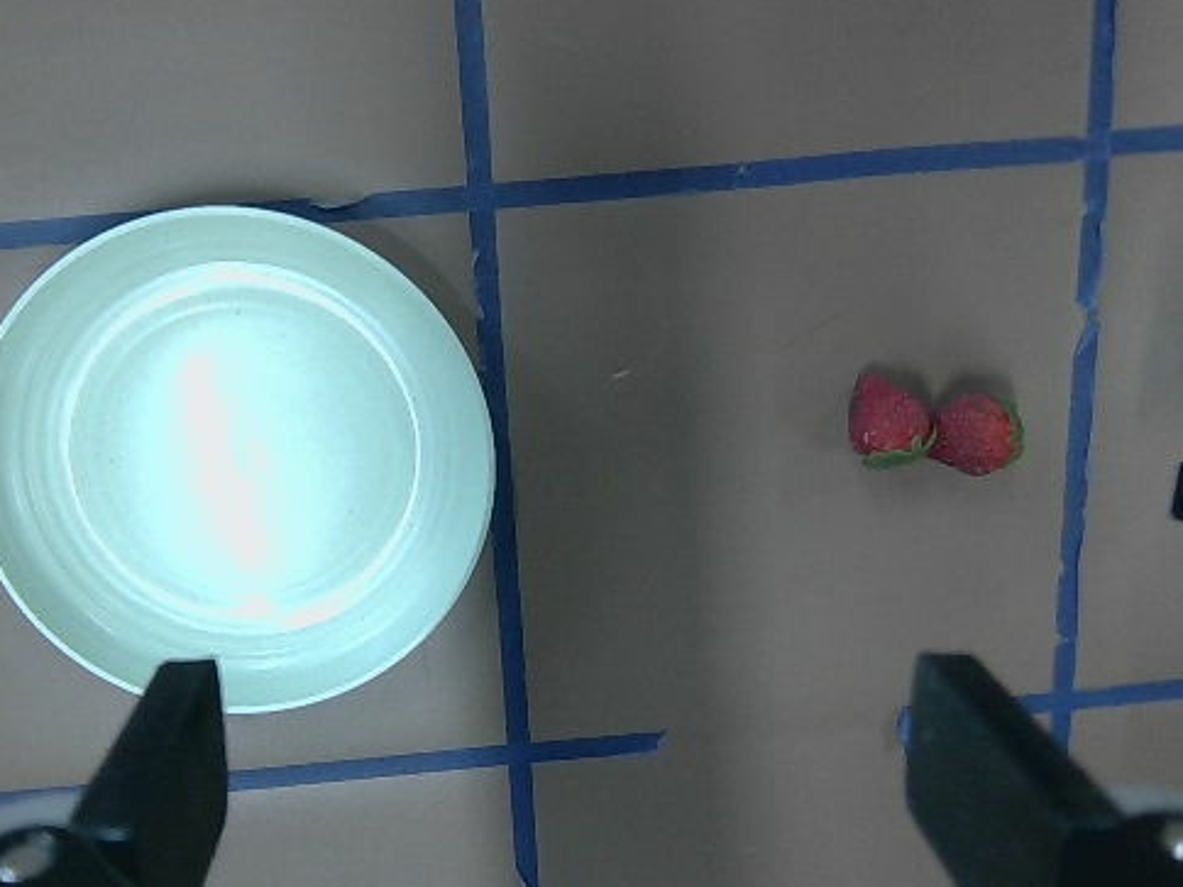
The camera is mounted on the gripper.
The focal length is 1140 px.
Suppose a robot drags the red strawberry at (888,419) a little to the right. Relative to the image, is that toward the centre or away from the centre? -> Away from the centre
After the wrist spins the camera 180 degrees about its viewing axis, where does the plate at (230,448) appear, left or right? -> Right
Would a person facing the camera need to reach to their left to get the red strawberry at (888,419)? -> Yes
